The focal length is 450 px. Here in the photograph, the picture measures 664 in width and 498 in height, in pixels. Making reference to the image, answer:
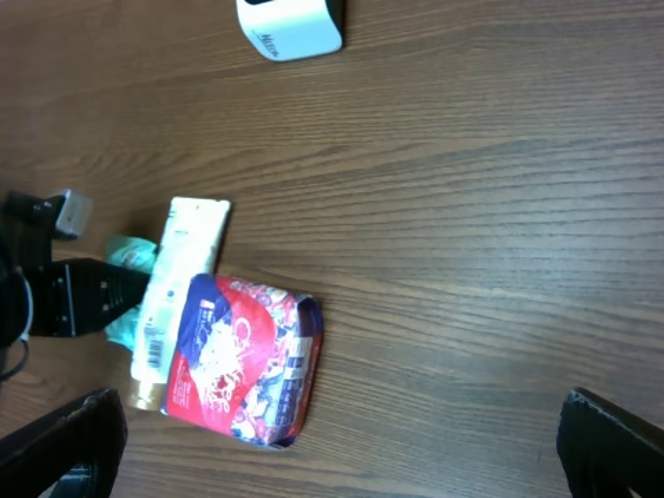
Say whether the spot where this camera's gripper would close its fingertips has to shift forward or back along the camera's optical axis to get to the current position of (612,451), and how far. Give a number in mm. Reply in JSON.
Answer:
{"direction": "back", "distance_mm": 19}

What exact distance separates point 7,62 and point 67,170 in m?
0.25

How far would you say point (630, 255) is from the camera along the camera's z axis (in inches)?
12.34

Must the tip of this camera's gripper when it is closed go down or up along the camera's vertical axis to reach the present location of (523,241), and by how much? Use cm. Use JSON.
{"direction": "up", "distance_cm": 4.0}

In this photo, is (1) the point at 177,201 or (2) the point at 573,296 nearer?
(2) the point at 573,296

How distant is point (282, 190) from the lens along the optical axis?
0.44m

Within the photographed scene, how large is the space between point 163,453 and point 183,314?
0.577 ft

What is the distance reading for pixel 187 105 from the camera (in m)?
0.51

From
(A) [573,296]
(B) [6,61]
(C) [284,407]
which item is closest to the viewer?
(A) [573,296]

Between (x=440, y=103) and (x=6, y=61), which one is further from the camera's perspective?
(x=6, y=61)

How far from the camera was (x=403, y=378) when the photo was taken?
373 millimetres

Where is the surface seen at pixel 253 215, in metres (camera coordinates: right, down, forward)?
(-0.078, -0.034, 0.454)

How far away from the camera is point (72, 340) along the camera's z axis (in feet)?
1.80

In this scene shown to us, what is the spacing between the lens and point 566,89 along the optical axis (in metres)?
0.34

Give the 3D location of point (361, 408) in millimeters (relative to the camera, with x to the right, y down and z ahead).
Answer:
(26, 137, 385)

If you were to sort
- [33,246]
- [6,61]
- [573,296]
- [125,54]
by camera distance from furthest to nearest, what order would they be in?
[6,61] → [125,54] → [33,246] → [573,296]

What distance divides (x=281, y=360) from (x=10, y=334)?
214 mm

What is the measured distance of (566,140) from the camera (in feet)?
1.11

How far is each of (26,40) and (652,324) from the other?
0.84 metres

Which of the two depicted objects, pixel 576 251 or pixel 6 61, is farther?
pixel 6 61

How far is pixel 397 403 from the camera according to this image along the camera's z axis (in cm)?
37.3

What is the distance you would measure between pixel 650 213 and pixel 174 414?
410mm

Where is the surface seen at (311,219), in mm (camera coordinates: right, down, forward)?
(-19, -28, 426)

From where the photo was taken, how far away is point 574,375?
0.32 meters

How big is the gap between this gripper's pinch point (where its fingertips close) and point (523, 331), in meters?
0.28

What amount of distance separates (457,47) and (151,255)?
357 millimetres

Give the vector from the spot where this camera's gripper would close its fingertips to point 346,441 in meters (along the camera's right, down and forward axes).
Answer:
(0.012, 0.133, 0.293)
